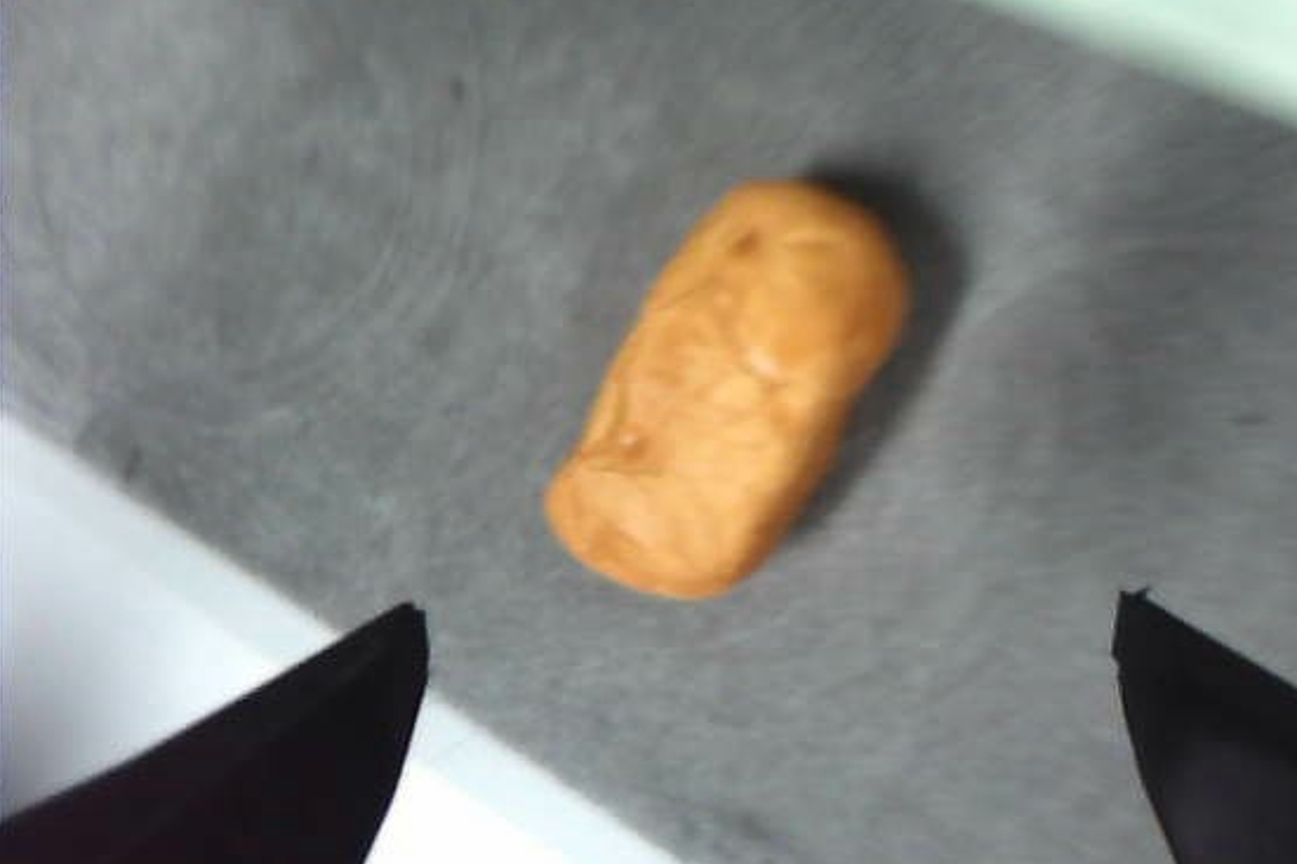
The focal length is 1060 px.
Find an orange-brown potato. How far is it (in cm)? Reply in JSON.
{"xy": [768, 318], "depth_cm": 19.8}
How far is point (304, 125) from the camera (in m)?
0.281
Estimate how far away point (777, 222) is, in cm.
20.5
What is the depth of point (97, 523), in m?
0.300
